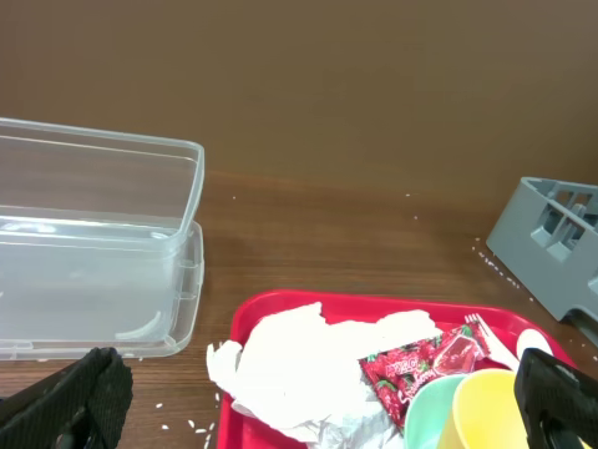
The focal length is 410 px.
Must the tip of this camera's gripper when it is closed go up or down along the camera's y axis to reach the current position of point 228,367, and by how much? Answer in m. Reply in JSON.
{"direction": "down", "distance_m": 0.066}

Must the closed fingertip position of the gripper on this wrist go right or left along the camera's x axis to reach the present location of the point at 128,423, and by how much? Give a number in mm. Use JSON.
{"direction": "left", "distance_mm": 110}

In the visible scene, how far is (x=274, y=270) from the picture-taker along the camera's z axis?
16.48 inches

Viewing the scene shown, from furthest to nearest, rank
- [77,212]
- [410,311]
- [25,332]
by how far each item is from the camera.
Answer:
1. [77,212]
2. [410,311]
3. [25,332]

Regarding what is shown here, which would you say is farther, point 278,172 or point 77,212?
point 278,172

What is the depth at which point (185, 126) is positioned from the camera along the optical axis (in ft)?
1.861

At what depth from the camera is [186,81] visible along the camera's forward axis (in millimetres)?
538

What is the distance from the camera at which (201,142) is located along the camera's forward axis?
0.581 meters

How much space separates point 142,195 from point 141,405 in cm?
22.7

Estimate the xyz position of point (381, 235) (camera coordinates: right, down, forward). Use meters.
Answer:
(0.108, 0.014, 0.519)

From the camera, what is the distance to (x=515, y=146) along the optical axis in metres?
0.647

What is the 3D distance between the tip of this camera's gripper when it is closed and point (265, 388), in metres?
0.194

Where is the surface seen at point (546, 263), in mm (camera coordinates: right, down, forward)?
(279, 44, 438)

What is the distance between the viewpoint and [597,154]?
67.5 cm

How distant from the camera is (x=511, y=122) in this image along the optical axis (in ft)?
2.047

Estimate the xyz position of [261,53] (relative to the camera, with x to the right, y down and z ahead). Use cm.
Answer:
(-4.9, -22.4, 53.1)

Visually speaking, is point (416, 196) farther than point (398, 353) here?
Yes

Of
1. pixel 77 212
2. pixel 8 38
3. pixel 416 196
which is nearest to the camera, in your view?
pixel 77 212

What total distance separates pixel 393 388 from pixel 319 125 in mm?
407

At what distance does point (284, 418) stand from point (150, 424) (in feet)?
0.278

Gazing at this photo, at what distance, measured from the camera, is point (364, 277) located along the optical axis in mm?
433

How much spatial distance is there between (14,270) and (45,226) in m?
0.137

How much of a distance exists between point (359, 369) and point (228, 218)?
26.1 centimetres

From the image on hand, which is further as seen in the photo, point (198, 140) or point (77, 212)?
point (198, 140)

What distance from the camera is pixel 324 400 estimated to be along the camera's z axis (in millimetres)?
266

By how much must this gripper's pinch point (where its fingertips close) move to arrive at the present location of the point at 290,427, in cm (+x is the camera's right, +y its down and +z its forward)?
(-0.9, 8.8, 14.9)

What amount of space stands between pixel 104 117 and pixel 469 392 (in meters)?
0.539
